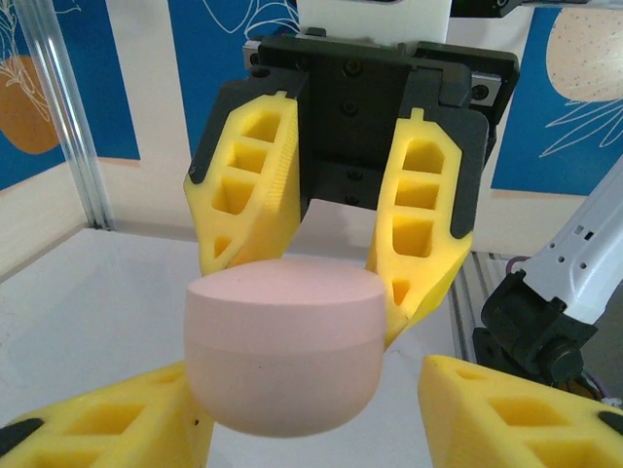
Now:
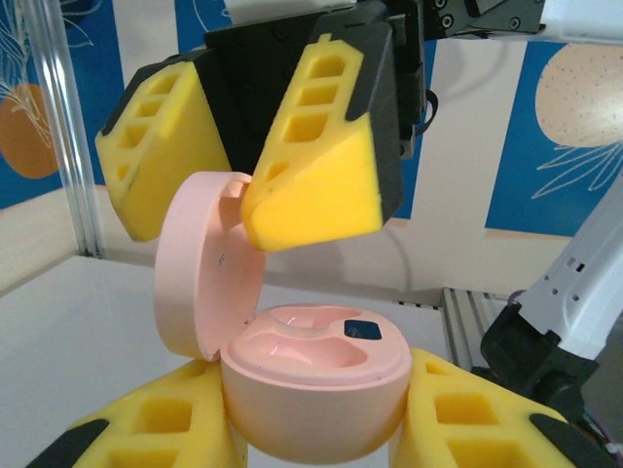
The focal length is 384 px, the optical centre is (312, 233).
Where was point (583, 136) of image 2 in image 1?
[596, 89]
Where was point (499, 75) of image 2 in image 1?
[508, 27]
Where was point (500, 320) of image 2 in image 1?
[504, 287]
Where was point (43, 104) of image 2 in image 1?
[36, 76]
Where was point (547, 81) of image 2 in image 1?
[560, 31]
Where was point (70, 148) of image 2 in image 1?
[68, 119]
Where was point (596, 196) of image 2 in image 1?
[607, 154]
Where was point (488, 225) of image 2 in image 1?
[494, 186]
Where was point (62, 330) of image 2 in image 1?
[78, 302]
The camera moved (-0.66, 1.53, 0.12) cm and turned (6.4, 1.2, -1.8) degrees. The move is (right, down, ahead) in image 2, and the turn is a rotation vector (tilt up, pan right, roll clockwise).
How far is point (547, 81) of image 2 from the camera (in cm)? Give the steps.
Match in image 1: (560, 31)
Lens distortion: small
Corrected for the turn = (560, 31) rotated by (-6.4, -1.2, 1.8) degrees = (542, 92)
Disparity in y = 92 - 81 = 11 px
Pixels from centre = 92 - 233 = -141 px
Depth = (focal length * move down - pixels from centre * move ahead) / disparity = (384 * 1.53 - (-141) * 0.12) / 11 = (587.52 - (-16.92)) / 11 = 604.44 / 11 = 54.9 cm
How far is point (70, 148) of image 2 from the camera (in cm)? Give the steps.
Match in image 1: (68, 119)
Lens distortion: small
Corrected for the turn = (68, 119) rotated by (-6.4, -1.2, 1.8) degrees = (66, 156)
Disparity in y = 156 - 148 = 8 px, too small to triangulate
Estimated depth: about 72.8 cm
